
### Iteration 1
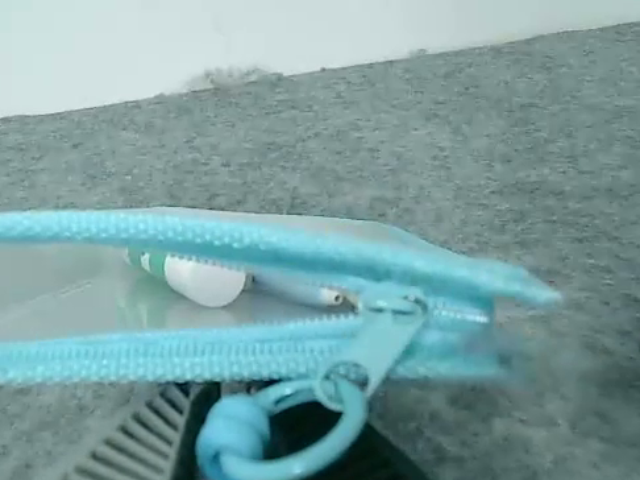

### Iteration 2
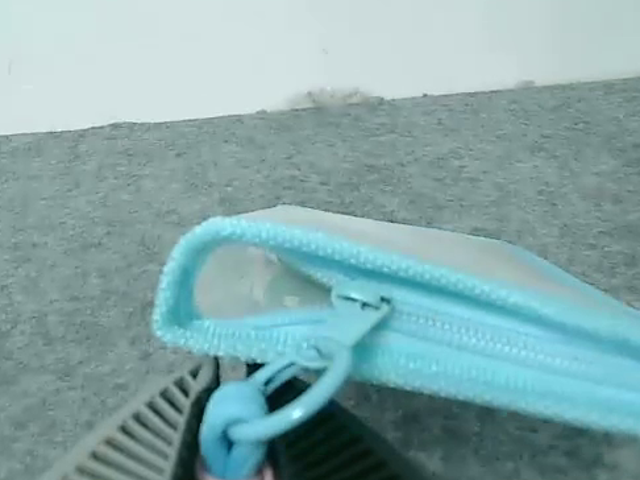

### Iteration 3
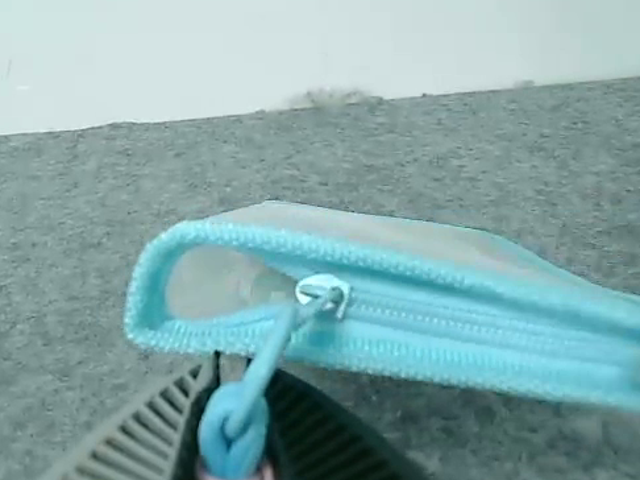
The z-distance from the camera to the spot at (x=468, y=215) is 34.4 centimeters.
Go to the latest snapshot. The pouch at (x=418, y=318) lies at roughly 12.0 centimeters from the camera.
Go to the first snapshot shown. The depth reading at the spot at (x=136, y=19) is 40.6 centimeters.
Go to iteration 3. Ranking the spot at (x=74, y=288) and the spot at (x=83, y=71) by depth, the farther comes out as the spot at (x=83, y=71).
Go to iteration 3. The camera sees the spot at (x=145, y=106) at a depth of 44.2 centimeters.
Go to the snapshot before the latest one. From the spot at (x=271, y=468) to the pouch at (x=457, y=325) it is 4.5 centimeters.
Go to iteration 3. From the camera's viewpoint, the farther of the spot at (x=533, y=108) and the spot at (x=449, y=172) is the spot at (x=533, y=108).
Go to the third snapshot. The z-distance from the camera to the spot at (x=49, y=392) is 24.9 centimeters.
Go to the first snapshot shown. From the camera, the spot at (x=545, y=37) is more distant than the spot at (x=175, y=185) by 13.8 centimeters.
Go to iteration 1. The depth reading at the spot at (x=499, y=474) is 21.0 centimeters.
